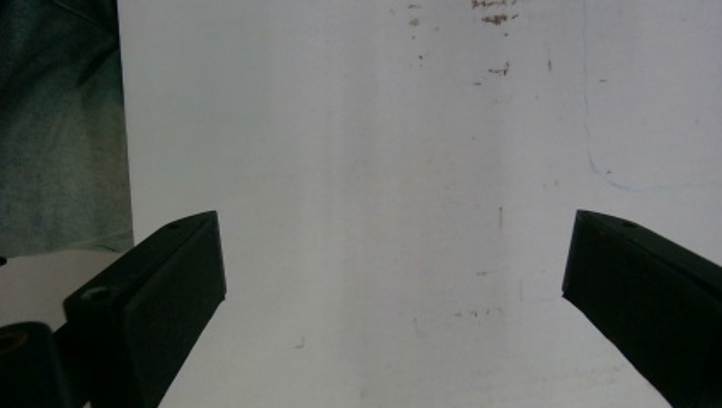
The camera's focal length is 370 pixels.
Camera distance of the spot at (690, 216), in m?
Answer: The depth is 0.258 m.
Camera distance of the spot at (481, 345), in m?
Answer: The depth is 0.251 m.
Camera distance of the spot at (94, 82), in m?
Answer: The depth is 0.340 m.
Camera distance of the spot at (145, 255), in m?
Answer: The depth is 0.074 m.
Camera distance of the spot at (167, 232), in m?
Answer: The depth is 0.084 m.
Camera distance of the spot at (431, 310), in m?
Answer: The depth is 0.247 m.
